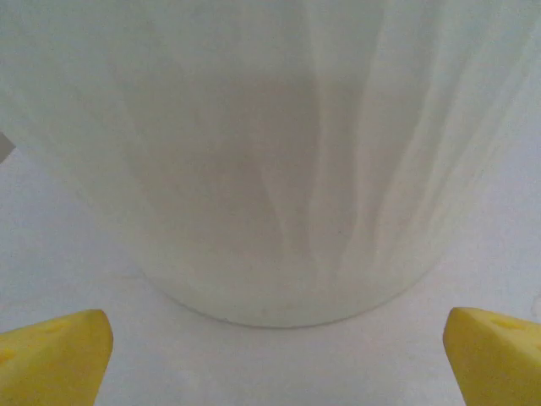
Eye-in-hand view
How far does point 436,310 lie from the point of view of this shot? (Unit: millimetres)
155

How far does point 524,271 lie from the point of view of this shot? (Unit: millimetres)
162

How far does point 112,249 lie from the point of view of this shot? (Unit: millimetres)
200

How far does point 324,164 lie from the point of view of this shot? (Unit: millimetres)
73

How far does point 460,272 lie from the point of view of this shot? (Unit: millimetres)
166

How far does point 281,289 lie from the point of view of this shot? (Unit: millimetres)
121

